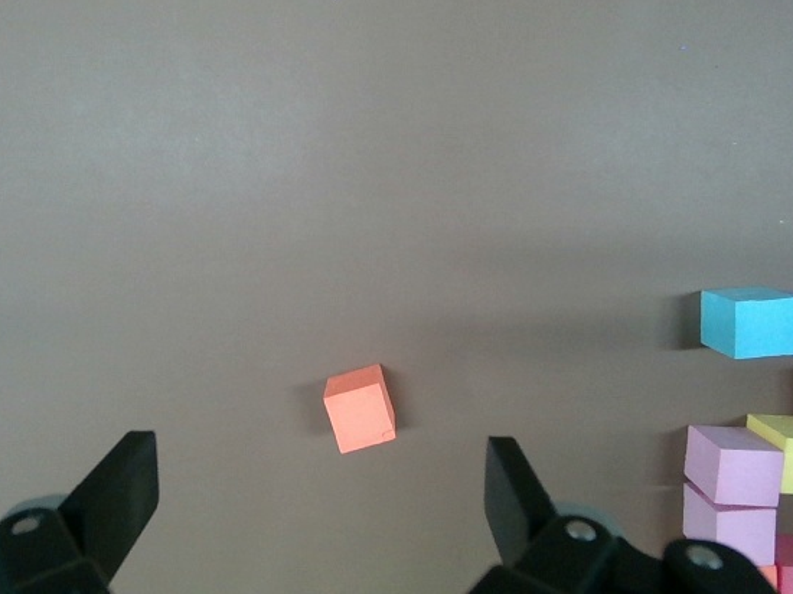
Would the blue block seen at (751, 320) mostly fit inside a crop of the image's left half?
Answer: No.
To spot the yellow block seen at (790, 434) near the beginning of an edge-to-edge sweep of the photo, should the sweep begin at the left or right edge?
Answer: Right.
In a 1x2 grid whose cells are indexed by decreasing x, which cell contains the yellow block seen at (790, 434), column 0 or column 1?
Answer: Column 0.
If the camera image were flipped horizontally, on which side of the red block seen at (358, 402) would the blue block seen at (751, 320) appear, right or left?
Answer: Left.
